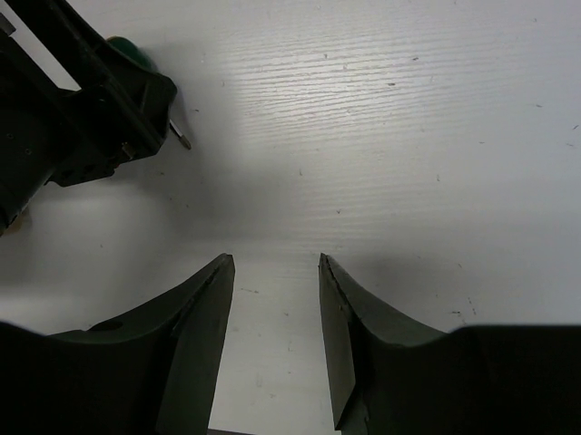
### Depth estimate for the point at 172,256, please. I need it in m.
Around 0.316 m.

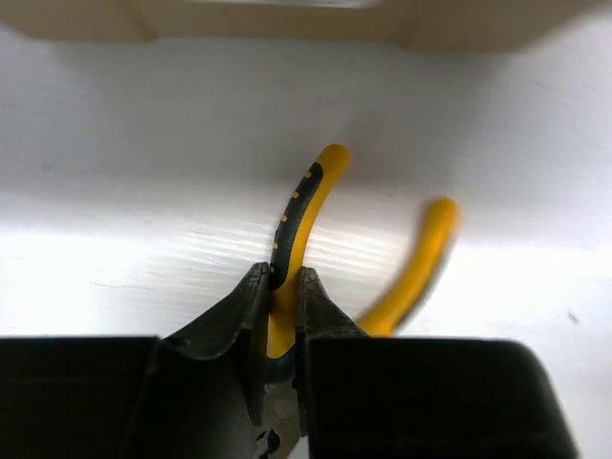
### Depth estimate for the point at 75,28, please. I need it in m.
Around 0.135 m.

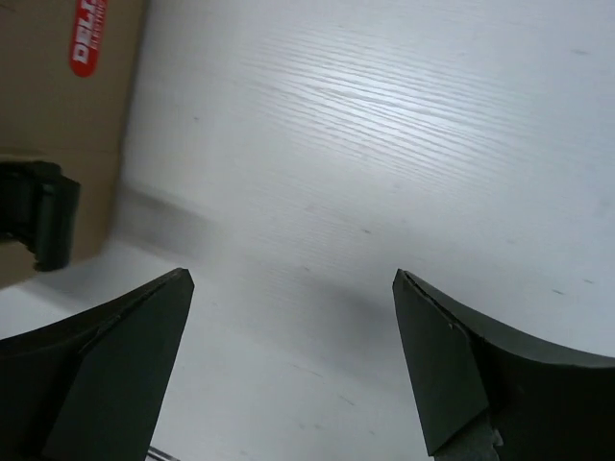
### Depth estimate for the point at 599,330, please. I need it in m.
Around 0.282 m.

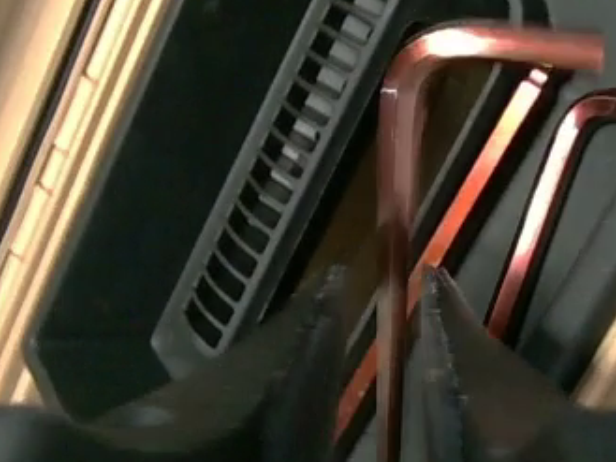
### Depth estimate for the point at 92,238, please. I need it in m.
Around 0.298 m.

